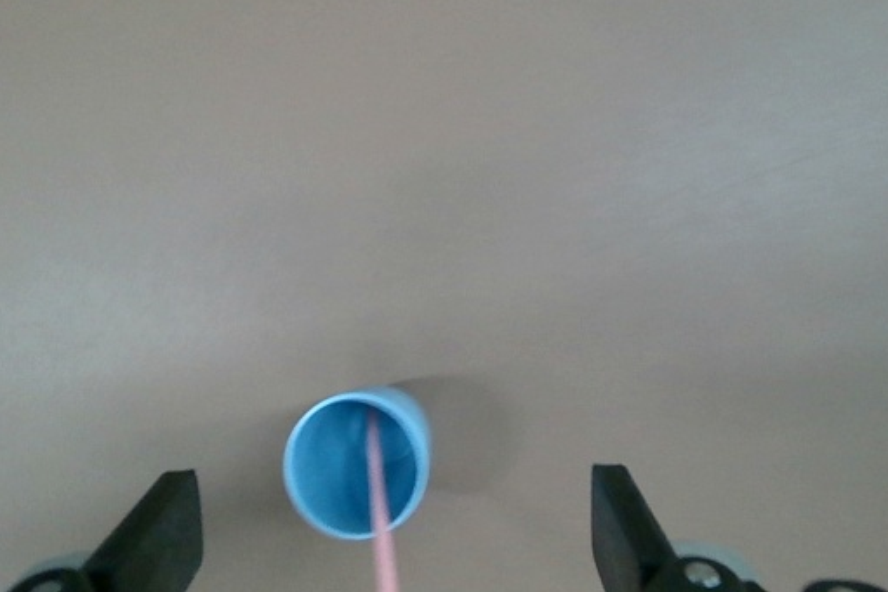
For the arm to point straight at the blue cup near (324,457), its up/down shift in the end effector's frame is 11.0 cm down.
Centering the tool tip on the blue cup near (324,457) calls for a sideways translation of 6.1 cm to the left.
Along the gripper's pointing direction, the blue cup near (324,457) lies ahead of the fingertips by 24.8 cm.
